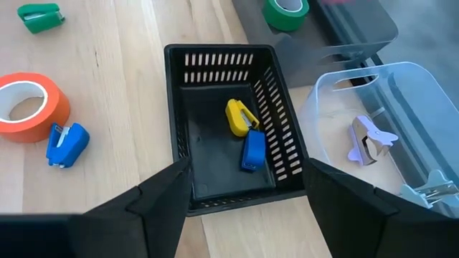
If someone viewed this photo upside down, would the orange tape look higher than the blue stapler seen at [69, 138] to them? no
With the camera turning leftward, would whatever is at the centre of the current view leave the shot earlier or later than the teal staple remover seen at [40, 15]? earlier
If you read the photo like a line of English text, does the orange tape come before or after the middle? before
Judged from the camera's view, is the sentence 'the blue stapler is not on the gripper's right' true or false? true
